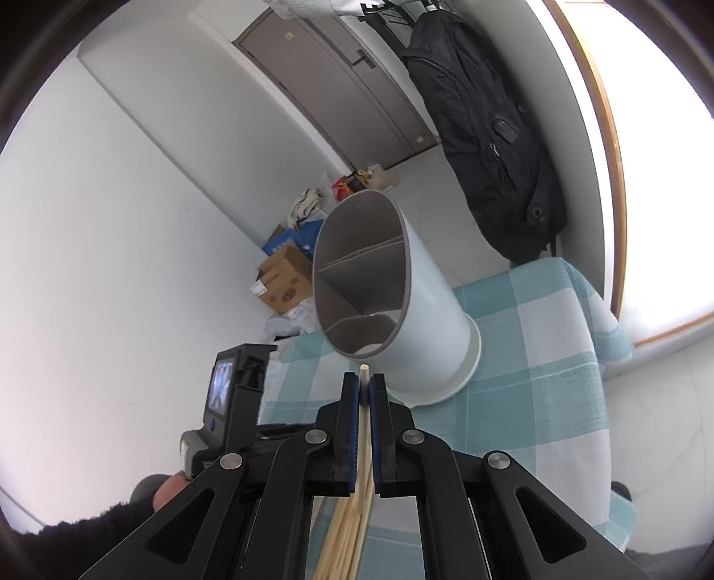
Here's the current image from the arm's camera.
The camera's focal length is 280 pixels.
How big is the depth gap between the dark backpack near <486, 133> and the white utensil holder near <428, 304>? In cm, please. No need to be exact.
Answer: That's about 9 cm.
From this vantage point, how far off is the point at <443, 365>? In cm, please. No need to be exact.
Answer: Close to 22 cm.
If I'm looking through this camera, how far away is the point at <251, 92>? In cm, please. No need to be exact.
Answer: Somewhere near 158 cm.
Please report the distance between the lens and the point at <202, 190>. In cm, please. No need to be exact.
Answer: 118 cm.
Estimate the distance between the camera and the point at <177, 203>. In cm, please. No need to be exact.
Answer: Maybe 102 cm.
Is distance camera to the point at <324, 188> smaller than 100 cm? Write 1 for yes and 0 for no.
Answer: 0
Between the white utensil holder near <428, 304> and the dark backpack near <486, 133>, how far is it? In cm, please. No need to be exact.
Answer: Roughly 27 cm.
